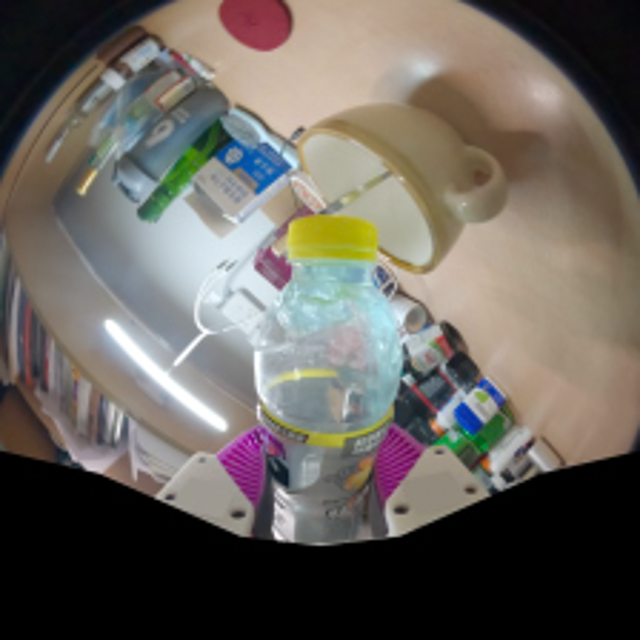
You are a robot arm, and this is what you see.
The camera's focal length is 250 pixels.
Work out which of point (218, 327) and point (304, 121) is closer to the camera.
Point (304, 121).

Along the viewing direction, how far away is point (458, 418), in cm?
34.8 centimeters.

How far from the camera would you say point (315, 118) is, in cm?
19.0 centimeters.

